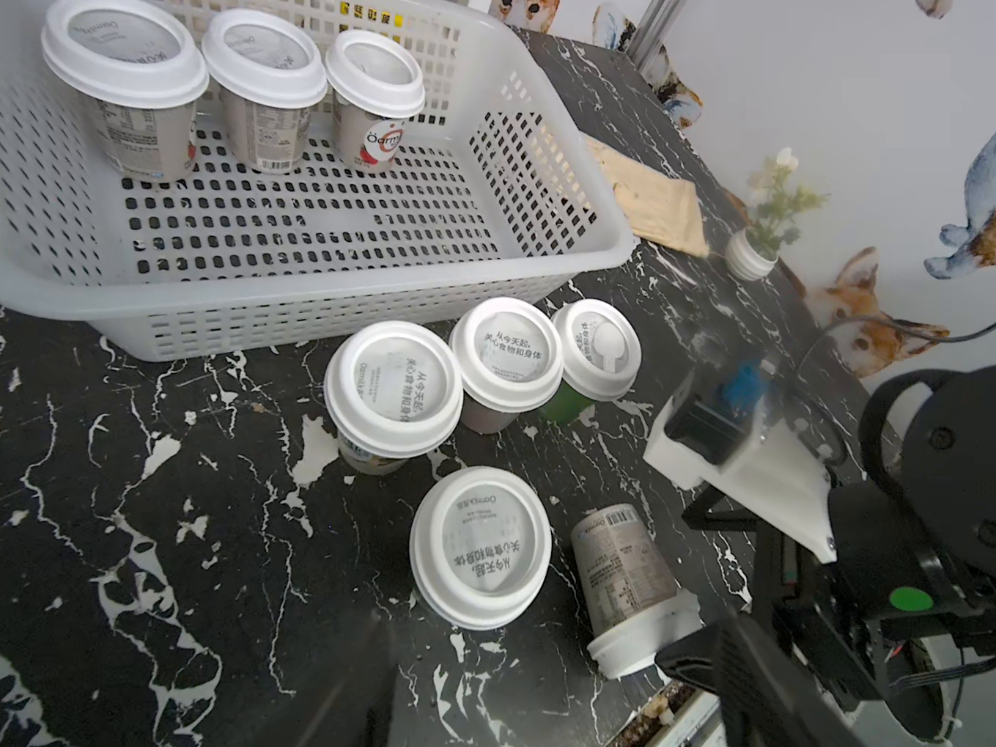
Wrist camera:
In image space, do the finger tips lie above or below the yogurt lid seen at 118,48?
Below
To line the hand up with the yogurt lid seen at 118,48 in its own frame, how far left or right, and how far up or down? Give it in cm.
24.7 left, 11.2 up
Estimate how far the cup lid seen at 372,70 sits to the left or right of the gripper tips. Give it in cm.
14.2 left
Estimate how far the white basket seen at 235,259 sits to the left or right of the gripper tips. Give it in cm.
21.5 left
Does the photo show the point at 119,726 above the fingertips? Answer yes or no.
No
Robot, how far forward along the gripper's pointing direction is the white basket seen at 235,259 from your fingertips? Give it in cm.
26.0
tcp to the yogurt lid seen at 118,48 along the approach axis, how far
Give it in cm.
25.8
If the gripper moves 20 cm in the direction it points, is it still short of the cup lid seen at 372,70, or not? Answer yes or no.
Yes
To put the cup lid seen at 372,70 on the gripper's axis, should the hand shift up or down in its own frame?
up
